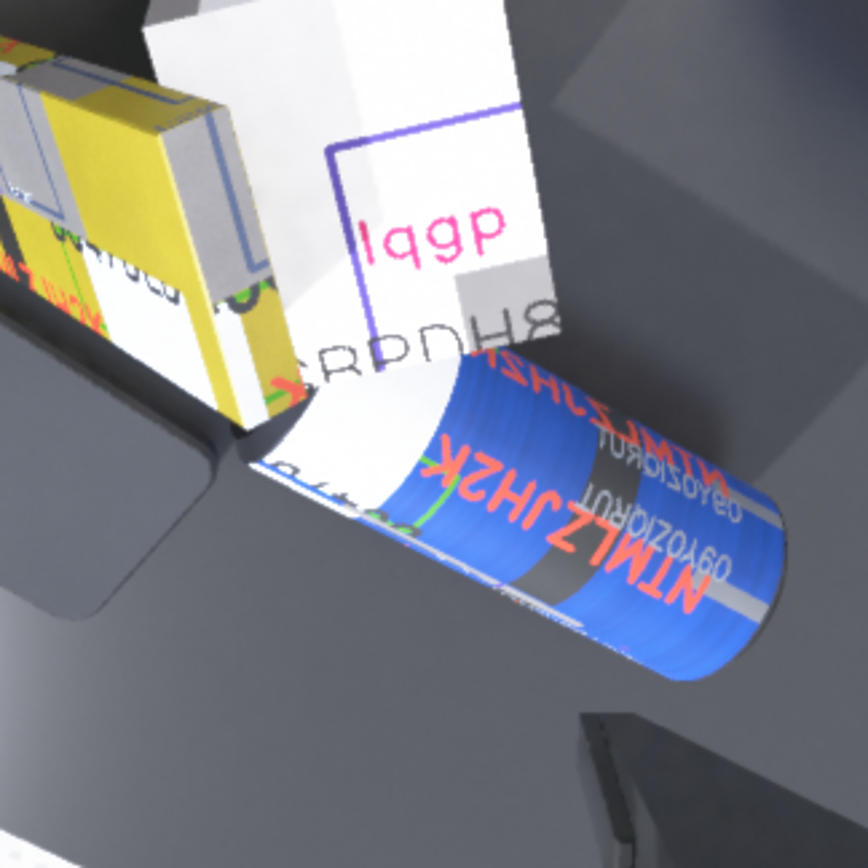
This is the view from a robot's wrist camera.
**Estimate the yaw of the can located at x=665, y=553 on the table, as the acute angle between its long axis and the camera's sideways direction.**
34 degrees

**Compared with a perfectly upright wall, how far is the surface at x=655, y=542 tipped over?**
61 degrees

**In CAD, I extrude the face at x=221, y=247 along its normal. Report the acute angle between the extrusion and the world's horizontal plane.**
58 degrees

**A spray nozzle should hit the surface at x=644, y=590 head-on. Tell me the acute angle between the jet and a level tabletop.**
86 degrees

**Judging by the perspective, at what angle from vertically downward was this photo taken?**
32 degrees

